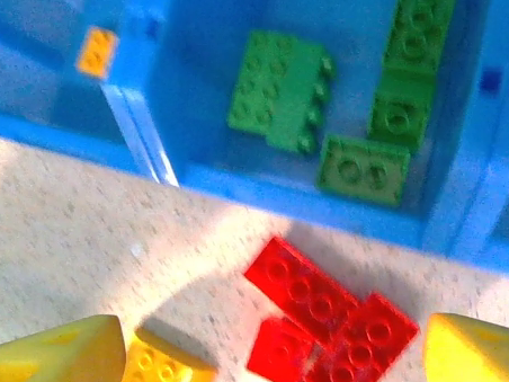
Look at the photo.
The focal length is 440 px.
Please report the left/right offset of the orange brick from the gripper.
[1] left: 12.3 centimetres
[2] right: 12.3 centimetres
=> [1] left: 12.3 centimetres
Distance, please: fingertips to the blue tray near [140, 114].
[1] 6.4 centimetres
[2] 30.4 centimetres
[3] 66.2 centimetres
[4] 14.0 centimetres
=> [4] 14.0 centimetres
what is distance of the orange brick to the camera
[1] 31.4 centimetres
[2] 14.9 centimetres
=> [1] 31.4 centimetres
